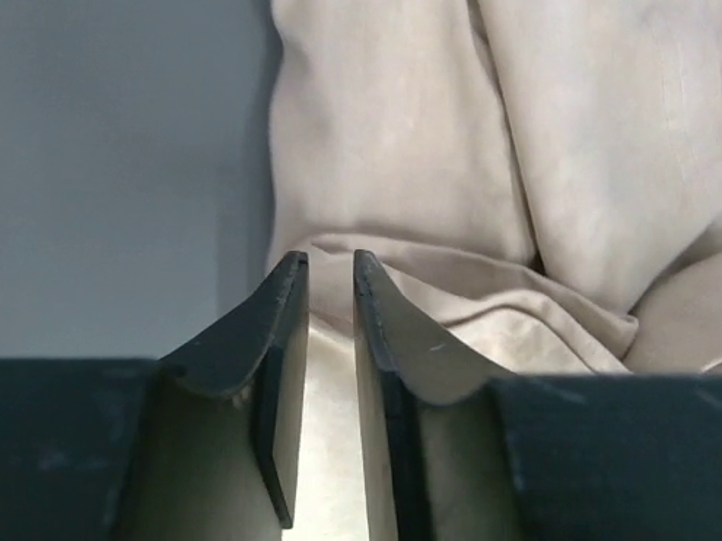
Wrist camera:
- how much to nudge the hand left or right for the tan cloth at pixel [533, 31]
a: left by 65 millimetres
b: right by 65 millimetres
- b
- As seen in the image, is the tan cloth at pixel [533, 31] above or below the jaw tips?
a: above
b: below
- a
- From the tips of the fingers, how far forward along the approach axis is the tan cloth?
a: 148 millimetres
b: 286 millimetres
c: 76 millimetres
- c
